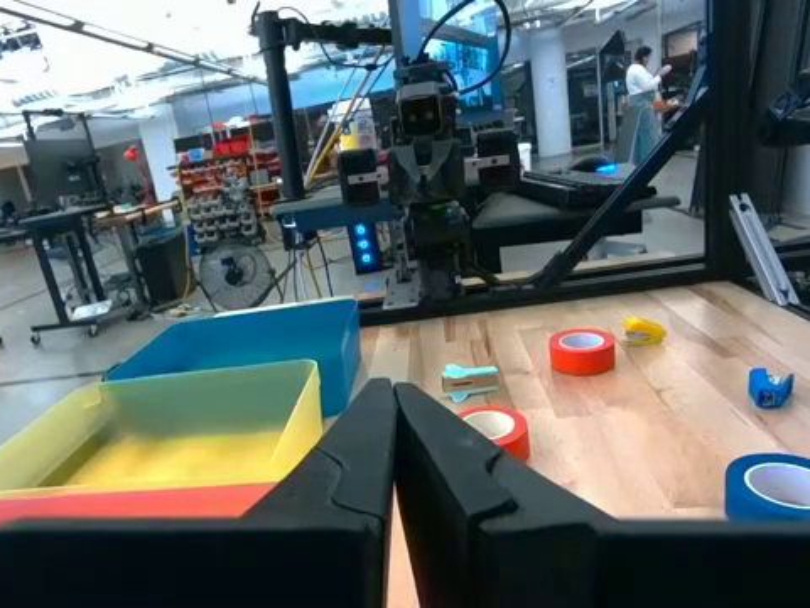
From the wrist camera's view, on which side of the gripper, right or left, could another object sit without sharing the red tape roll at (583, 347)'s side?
Left
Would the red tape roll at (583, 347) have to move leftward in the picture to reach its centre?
Yes
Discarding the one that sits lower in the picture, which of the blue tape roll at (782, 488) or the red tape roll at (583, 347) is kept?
The red tape roll
